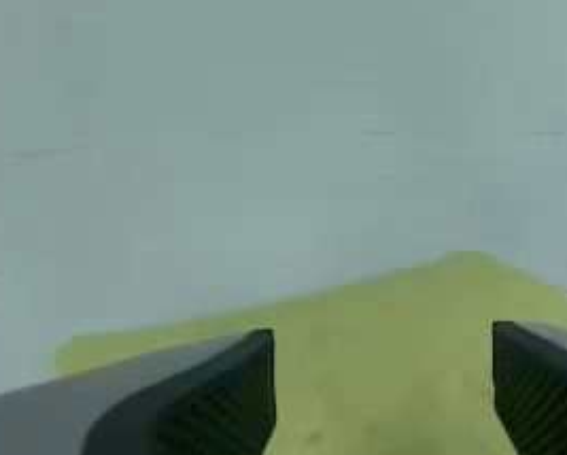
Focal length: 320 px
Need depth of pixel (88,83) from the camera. 59 cm, roughly.
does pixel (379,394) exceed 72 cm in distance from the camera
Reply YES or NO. NO.
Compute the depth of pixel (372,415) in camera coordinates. 37 cm, roughly.
